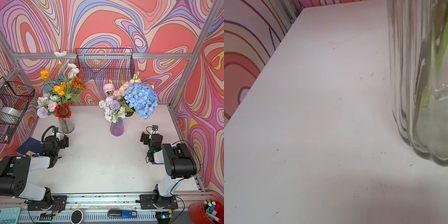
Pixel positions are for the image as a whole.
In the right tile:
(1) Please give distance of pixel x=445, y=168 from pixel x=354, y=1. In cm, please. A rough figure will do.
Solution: ~38 centimeters
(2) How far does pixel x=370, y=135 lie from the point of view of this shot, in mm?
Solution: ~212 millimeters
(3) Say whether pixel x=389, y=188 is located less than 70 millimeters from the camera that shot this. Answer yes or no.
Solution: No
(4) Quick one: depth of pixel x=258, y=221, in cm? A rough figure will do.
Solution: ~21 centimeters
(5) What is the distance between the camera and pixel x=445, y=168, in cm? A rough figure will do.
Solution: ~16 centimeters
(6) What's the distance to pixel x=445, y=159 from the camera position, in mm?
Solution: ~153 millimeters
